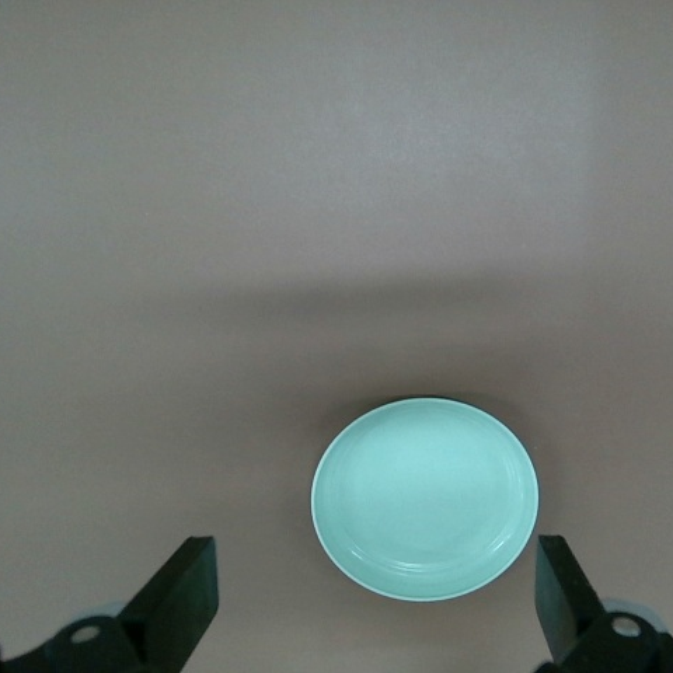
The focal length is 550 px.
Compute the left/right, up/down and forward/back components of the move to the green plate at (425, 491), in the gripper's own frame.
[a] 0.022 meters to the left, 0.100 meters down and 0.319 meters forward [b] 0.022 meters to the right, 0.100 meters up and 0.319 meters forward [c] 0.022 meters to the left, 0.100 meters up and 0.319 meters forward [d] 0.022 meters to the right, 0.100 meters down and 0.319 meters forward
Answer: d
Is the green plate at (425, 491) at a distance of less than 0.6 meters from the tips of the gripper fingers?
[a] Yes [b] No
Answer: a
